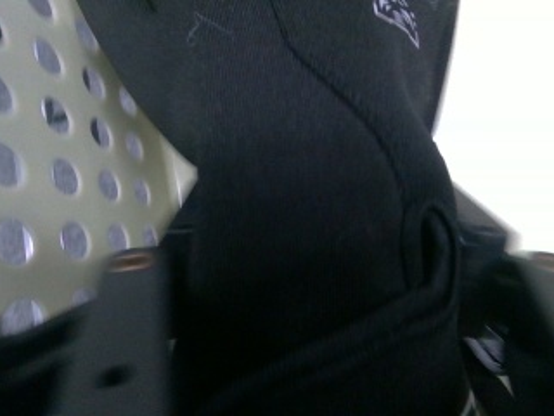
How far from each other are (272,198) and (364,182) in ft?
0.059

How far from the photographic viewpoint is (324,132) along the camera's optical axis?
73 millimetres

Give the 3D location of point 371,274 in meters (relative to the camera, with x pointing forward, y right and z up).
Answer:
(0.071, 0.018, -0.013)

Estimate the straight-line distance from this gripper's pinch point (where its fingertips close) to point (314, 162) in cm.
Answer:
4.1

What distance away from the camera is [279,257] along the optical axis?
7.2 cm

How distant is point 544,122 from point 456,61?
3.4 cm

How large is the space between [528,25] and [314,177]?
4.01 inches

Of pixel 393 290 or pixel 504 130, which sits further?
pixel 504 130

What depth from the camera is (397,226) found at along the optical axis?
0.235 feet

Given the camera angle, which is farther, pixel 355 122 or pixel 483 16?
pixel 483 16

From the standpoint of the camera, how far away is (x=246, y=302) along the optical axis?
7.3cm

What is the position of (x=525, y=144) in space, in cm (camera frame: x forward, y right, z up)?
(11.5, 7.9, 2.0)

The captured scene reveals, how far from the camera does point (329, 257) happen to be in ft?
0.235

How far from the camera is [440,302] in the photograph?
0.231 feet

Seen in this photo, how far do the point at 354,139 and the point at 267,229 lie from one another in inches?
0.95

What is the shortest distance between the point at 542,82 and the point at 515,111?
0.013 metres

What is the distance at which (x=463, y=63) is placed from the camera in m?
0.120

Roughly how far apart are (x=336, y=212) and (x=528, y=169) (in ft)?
0.266

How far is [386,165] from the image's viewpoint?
0.072 metres

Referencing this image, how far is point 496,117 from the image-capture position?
0.117 m

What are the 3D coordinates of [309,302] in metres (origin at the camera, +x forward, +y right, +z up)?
(0.072, 0.006, -0.018)

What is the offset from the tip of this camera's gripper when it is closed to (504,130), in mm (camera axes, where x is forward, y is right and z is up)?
(5, 57, 27)
